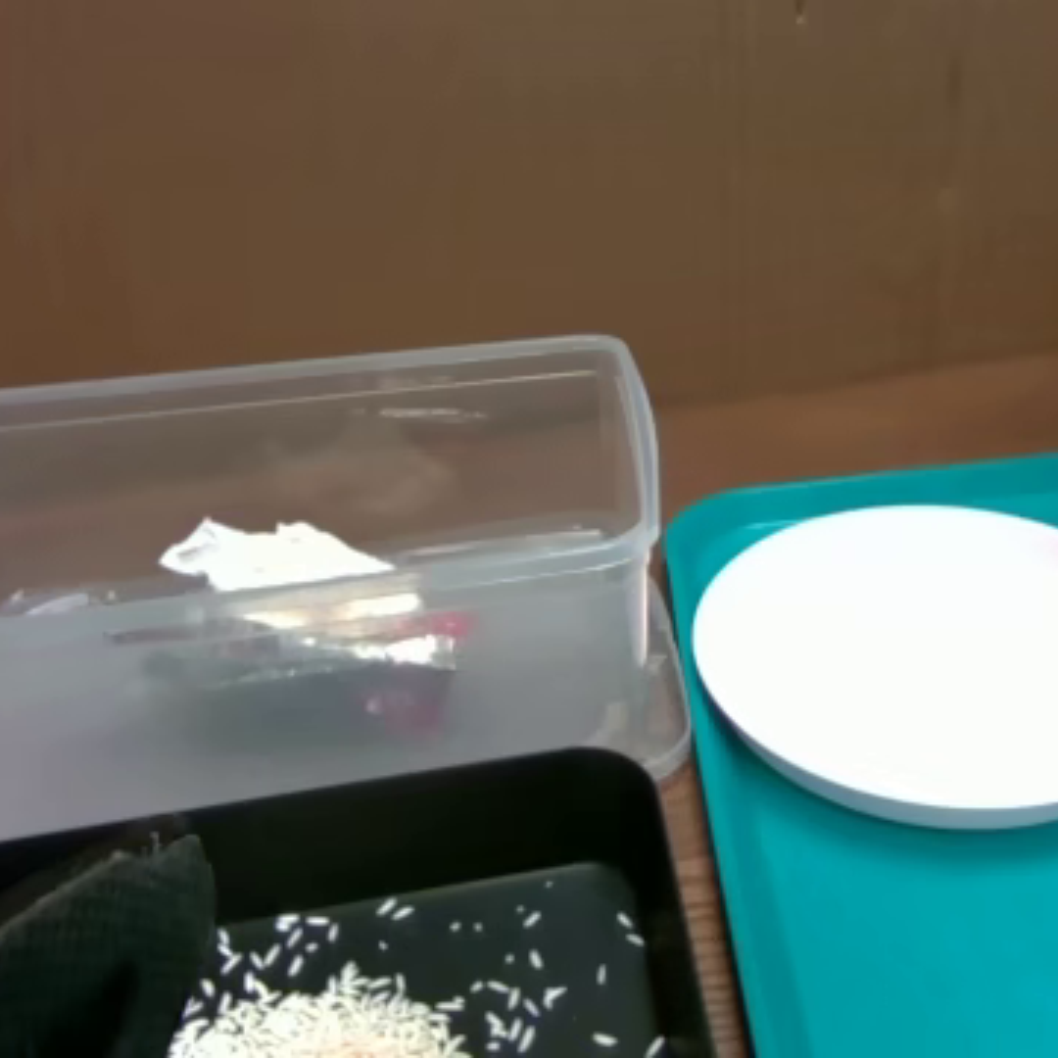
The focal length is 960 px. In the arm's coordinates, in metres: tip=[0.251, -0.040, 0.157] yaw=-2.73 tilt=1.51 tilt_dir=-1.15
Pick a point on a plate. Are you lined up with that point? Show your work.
Plate: pixel (950, 662)
Going straight down, the gripper lands: below the image
Offset right in the image ≈ 0.100 m
Offset up in the image ≈ 0.232 m
Image right, in the arm's axes = (cos(yaw), sin(yaw)) = (cos(-2.73), sin(-2.73)) = (-0.916, -0.400)
Image up, in the arm's axes = (-sin(yaw), cos(yaw)) = (0.400, -0.916)
Move = offset right × image right + offset up × image up = 0.100 × (-0.916, -0.400) + 0.232 × (0.400, -0.916) = (0.001, -0.253) m
New position = tip + move = (0.251, -0.040) + (0.001, -0.253) = (0.252, -0.293) m
Length of the move = √(0.001² + (-0.253)²) = 0.253 m
Lined up (within 0.02 m)? 0.253 ≥ 0.02, so no
